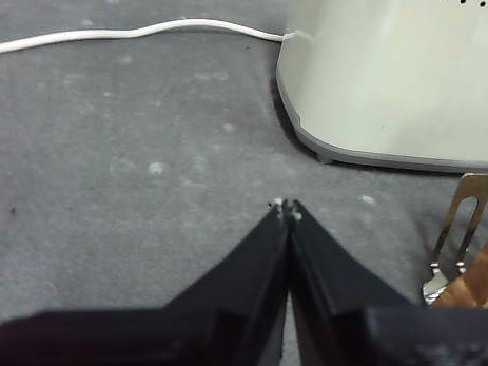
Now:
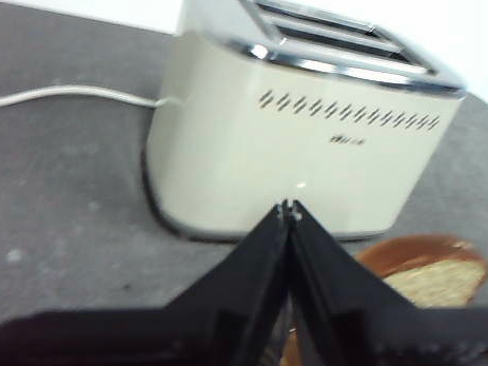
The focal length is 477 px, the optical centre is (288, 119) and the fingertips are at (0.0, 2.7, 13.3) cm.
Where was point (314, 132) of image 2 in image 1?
[482, 30]
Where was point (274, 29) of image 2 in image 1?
out of view
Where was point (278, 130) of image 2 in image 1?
[438, 27]
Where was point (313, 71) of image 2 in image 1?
out of view
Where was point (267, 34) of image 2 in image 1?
out of view
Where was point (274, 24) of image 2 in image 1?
out of view
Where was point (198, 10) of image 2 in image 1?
out of view
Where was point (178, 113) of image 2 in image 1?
[316, 18]
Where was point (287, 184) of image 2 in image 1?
[443, 100]
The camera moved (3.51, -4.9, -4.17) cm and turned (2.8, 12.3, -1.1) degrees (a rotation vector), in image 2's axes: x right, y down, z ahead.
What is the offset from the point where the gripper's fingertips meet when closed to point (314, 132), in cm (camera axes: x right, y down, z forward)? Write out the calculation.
Match in image 1: (482, 30)
Lens distortion: small
With the camera's turn undone = (482, 30) rotated by (-2.8, -12.3, 1.1) degrees = (371, 61)
Shift in y = 61 - 132 = -71 px
Pixels from centre = 61 - 119 = -58 px
Depth = (focal length × move down - pixels from centre × move ahead) / shift = (477 × (-4.9) - (-58) × (-4.17)) / (-71) = (-2337.3 - 241.86) / (-71) = -2579.16 / (-71) = 36.3 cm
Right of the camera = (x - centre x) × depth / focal length = (314 - 288) × 36.3 / 477 = 2.0 cm
Down from the camera = (y - centre y) × depth / focal length = (132 - 119) × 36.3 / 477 = 1.0 cm
From the fingertips = (right, down, depth) - fingertips = (2.0, 1.0, 36.3) - (0.0, 2.7, 13.3) = (2.0, -1.7, 23.0) cm
If I closed now, would that point be between the fingertips? no
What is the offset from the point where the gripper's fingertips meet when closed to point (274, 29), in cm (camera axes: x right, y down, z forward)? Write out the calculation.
Match in image 1: out of view, so can't triangulate
Depth by eye ≈ 36.4 cm
Right of the camera = (x - centre x) × depth / focal length = (274 - 288) × 36.4 / 477 = -1.1 cm
Down from the camera = (y - centre y) × depth / focal length = (29 - 119) × 36.4 / 477 = -6.9 cm
From the fingertips = (right, down, depth) - fingertips = (-1.1, -6.9, 36.4) - (0.0, 2.7, 13.3) = (-1.1, -9.6, 23.1) cm
If I closed now, would that point be between the fingertips? no
